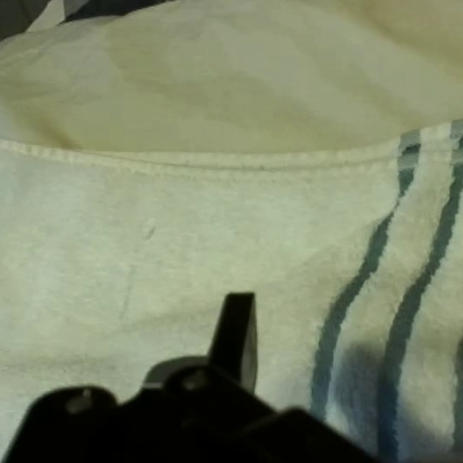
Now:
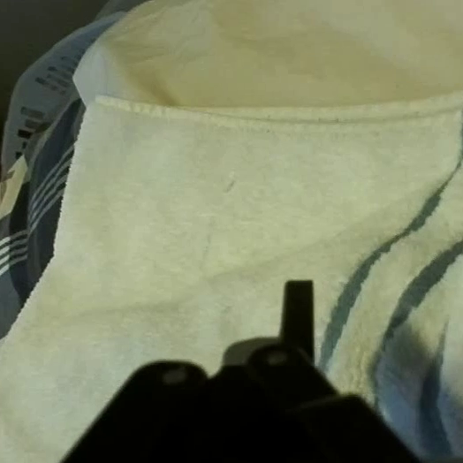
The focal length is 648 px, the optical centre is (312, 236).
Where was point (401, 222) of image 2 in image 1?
[353, 264]
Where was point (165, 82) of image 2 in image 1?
[59, 123]
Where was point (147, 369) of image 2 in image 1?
on the gripper
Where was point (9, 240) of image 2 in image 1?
out of view
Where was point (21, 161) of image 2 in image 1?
out of view
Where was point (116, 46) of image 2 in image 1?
out of view
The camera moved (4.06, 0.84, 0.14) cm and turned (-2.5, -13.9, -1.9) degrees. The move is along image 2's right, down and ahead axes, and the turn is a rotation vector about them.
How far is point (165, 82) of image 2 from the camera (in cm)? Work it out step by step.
Match in image 1: (59, 123)
Lens distortion: small
With the camera's turn undone = (59, 123) rotated by (2.5, 13.9, 1.9) degrees = (230, 96)
Shift in x = 230 - 165 = 65 px
Pixels from centre = 230 - 312 = -82 px
Depth = (focal length · move right - pixels from centre · move ahead) / shift = (648 · 4.06 - (-82) · 0.14) / 65 = (2630.88 - (-11.48)) / 65 = 2642.36 / 65 = 40.7 cm
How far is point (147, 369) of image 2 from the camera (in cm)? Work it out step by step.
Match in image 1: it moves with the camera, so can't triangulate
Estimated depth ≈ 11.6 cm
